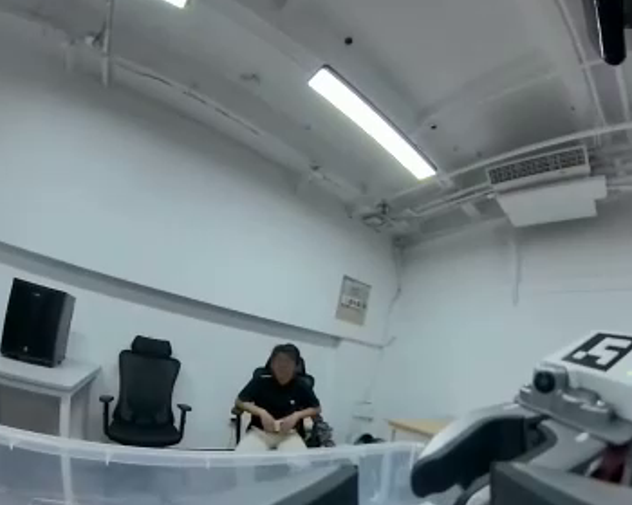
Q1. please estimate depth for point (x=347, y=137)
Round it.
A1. about 9ft

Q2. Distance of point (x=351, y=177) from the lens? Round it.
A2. about 10ft

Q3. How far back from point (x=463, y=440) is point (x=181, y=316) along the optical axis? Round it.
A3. about 8ft

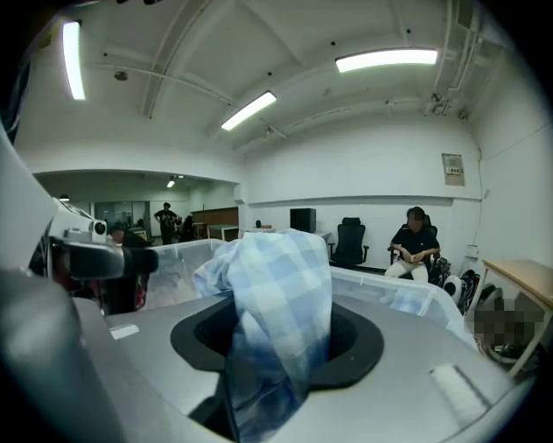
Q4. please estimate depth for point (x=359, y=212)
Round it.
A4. about 8ft

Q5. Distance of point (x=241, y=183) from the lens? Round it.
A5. about 13ft

